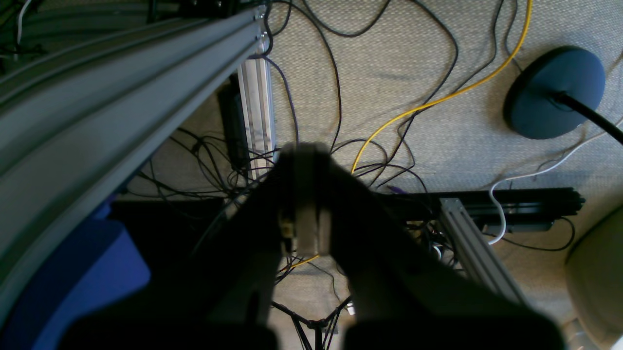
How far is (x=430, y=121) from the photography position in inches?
26.74

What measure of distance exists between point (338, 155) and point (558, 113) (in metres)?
0.537

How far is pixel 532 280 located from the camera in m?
1.075

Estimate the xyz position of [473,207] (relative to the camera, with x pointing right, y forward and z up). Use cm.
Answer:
(46.7, 76.9, -9.2)

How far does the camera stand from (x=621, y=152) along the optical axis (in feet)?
2.401

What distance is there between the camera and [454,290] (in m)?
0.053

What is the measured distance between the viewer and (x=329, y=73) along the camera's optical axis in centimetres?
60.9

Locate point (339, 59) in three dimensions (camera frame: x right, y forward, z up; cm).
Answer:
(6.2, 59.0, 25.8)

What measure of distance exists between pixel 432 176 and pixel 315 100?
417 mm

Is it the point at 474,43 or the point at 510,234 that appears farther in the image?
the point at 510,234

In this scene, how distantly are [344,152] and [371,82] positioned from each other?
0.199 metres

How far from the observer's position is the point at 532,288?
111.3 cm

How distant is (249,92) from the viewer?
23.76 inches

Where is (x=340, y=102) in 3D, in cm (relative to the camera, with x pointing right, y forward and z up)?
(7.1, 65.1, 17.7)

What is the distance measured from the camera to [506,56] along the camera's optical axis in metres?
0.585

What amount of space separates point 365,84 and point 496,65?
0.294m

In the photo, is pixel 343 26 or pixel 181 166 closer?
pixel 343 26

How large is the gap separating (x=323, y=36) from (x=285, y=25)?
0.268 feet

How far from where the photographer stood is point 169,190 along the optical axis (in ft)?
2.651

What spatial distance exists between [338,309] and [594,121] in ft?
2.964

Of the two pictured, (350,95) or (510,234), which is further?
(510,234)
